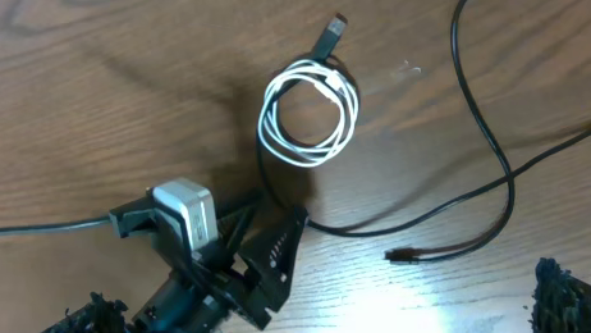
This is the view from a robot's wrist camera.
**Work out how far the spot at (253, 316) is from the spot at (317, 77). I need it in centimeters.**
21.0

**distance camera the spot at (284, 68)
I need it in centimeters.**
38.9

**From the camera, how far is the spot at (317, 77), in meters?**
0.376

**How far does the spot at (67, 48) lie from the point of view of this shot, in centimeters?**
46.8

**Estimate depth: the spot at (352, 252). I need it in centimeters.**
39.0

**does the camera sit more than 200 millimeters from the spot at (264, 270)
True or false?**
true

